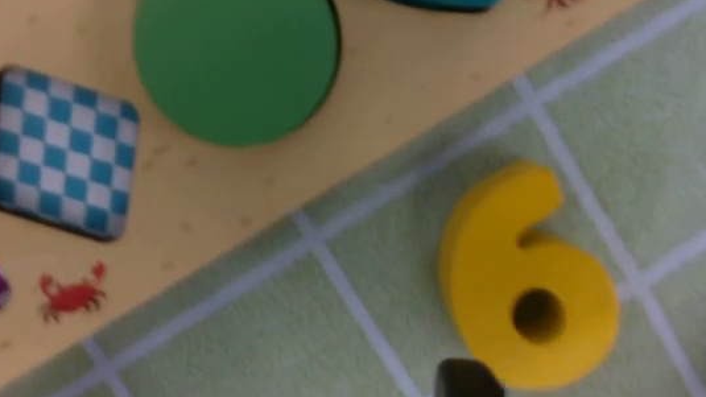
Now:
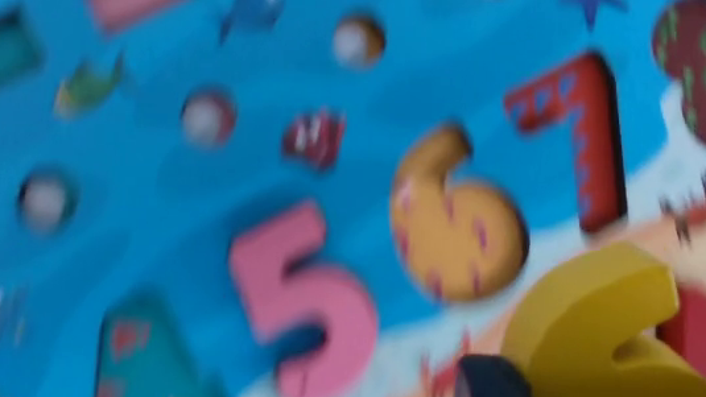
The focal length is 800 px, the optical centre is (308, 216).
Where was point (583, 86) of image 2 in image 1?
out of view
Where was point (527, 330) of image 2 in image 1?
moved
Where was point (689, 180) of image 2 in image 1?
out of view
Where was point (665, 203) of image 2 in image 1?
out of view
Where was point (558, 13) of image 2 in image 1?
out of view
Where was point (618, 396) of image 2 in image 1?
moved
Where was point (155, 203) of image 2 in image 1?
out of view
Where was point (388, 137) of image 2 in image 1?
out of view
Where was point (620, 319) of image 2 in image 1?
moved
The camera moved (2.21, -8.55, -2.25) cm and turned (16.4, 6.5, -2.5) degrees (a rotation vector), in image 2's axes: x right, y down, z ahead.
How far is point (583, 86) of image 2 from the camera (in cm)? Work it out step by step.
Same point in image 1: out of view, so can't triangulate
Depth by eye ≈ 19.1 cm
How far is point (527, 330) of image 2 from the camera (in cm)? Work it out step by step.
Same point in image 1: it moved, so can't triangulate
Depth by eye ≈ 11.1 cm
